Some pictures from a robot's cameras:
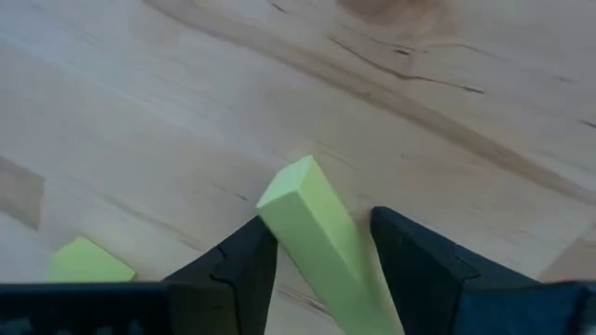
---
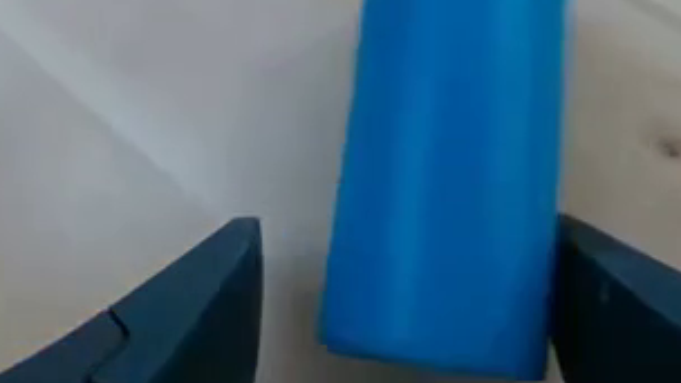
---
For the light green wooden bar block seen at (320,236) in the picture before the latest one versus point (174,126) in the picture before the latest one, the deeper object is point (174,126) in the picture before the latest one.
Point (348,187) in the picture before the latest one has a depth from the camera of 11 centimeters.
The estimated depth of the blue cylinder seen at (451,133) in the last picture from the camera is 10 centimeters.
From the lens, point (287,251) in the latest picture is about 13 centimeters away.
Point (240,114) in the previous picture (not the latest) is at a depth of 11 centimeters.
